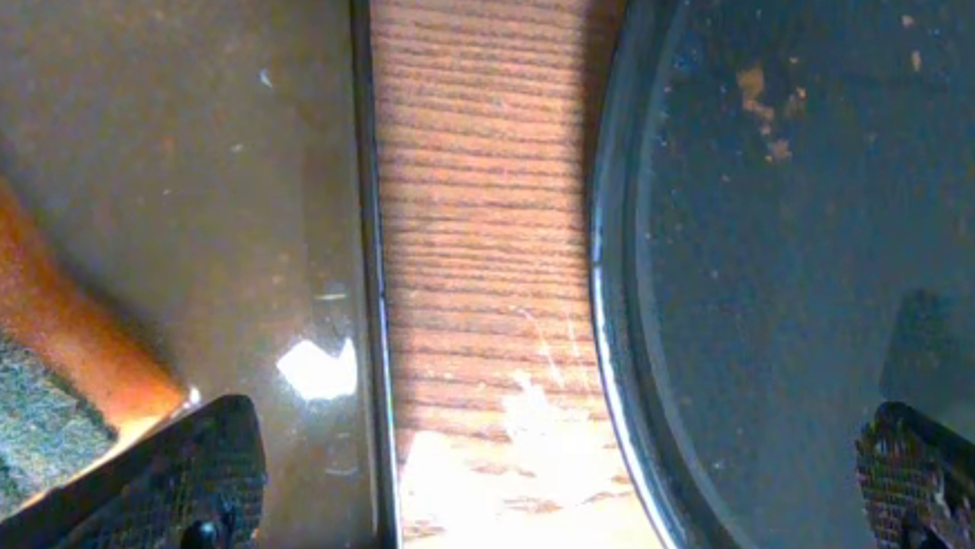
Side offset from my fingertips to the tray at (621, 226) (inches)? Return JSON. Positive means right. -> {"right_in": 0.6}
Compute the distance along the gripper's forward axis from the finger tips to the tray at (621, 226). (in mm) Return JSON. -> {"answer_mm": 85}
